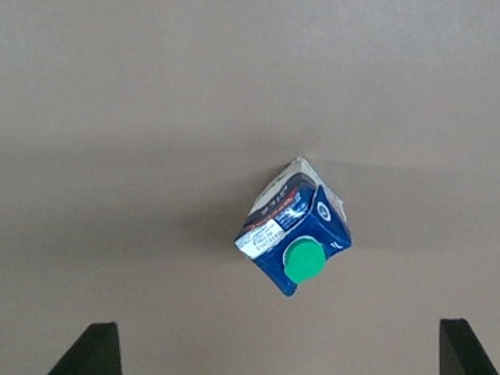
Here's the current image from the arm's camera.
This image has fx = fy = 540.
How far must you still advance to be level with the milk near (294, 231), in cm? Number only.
27.0

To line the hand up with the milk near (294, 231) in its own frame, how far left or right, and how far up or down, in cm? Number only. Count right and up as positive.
(-0.4, -5.2)

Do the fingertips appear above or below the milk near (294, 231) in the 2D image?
below

